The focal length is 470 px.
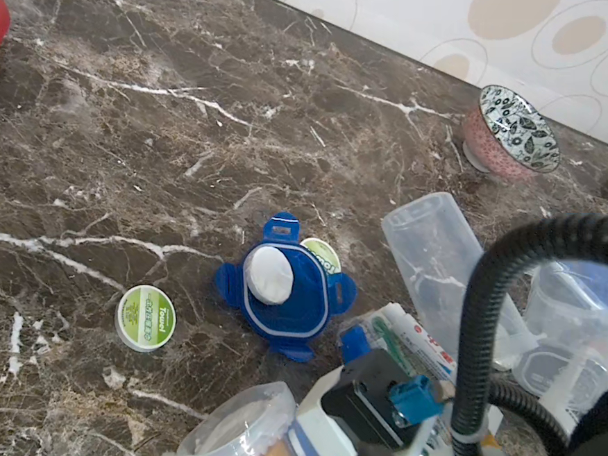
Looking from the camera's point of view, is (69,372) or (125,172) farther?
(125,172)

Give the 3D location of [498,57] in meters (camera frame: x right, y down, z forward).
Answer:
(0.266, -0.233, 0.775)

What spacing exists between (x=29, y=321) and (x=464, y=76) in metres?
0.71

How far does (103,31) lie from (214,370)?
1.072 ft

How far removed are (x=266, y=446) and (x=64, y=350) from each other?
0.15 meters

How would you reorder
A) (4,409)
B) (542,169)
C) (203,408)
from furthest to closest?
(542,169) > (203,408) > (4,409)

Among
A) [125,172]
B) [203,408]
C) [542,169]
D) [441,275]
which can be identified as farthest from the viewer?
[542,169]

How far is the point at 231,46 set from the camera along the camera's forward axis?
52.5cm

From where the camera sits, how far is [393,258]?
0.52 m

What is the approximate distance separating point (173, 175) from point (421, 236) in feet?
0.78

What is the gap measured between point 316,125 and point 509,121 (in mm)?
281

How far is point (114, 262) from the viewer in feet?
1.12

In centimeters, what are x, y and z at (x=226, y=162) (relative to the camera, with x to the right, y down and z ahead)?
(-7.6, -6.0, 44.8)

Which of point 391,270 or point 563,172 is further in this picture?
point 563,172

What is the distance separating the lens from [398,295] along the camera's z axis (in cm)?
50.0

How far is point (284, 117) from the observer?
51.9 centimetres

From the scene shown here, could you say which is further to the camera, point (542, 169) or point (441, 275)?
point (542, 169)

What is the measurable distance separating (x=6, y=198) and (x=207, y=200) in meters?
0.17

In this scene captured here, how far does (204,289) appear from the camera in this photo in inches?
14.88

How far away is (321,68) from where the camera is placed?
1.949ft

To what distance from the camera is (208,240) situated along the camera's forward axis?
0.40 m

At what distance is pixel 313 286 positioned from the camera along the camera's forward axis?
42.5 cm

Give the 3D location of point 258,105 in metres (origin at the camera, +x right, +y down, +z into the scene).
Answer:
(-0.051, -0.124, 0.506)
